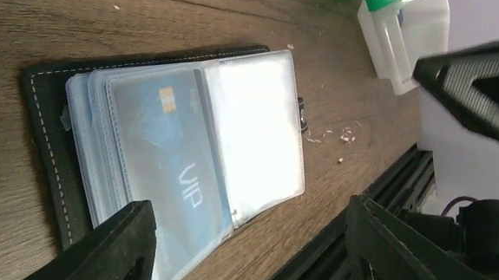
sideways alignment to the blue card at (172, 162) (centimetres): left 3.5
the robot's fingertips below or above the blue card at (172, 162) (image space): below
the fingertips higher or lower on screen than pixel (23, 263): higher
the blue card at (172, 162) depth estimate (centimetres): 15.2
